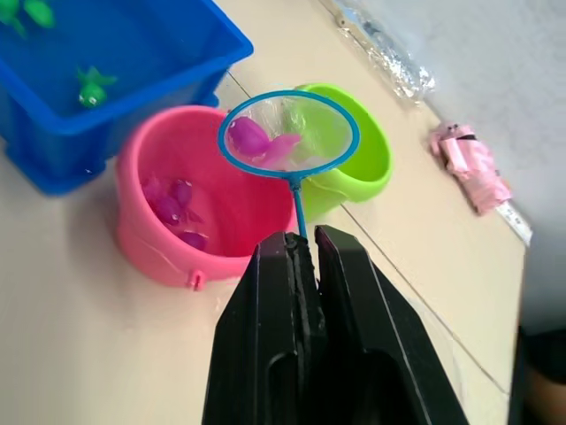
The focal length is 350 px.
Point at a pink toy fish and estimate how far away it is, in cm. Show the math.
Position in the image: (464, 155)
Opposite edges: (440, 124), (500, 203)
Size in the image = √((500 - 440)² + (203 - 124)²) = 99 px
Actual size ≈ 17.6 cm
Depth = focal length × actual size / size in the image = 350 × 17.6 / 99 = 62.2 cm
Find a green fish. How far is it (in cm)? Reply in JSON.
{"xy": [93, 95], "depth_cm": 27.4}
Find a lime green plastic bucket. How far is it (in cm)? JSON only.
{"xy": [348, 179], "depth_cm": 27.9}
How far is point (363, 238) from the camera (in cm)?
40.9
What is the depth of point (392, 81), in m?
0.61
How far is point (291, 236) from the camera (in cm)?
8.6
